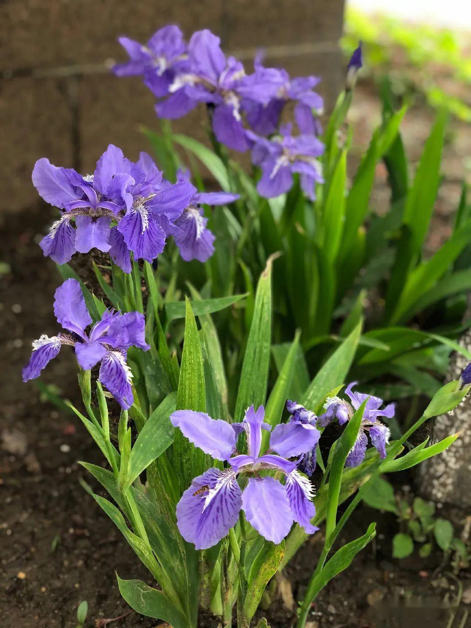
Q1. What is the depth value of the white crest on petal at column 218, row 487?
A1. Around 23.6in.

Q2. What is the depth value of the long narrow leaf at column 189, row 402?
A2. Around 26.8in.

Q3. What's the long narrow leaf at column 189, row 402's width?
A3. It's about 0.8in across.

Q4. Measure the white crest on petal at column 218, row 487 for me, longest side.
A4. I'd put the white crest on petal at column 218, row 487 at 1.3in.

